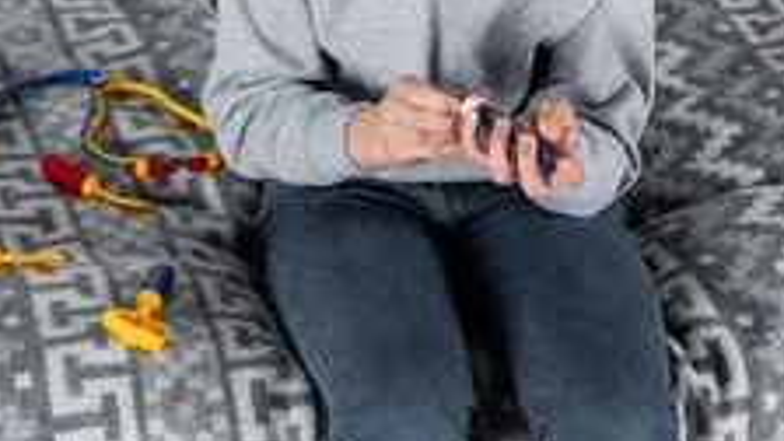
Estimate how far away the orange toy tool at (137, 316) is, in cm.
184.7
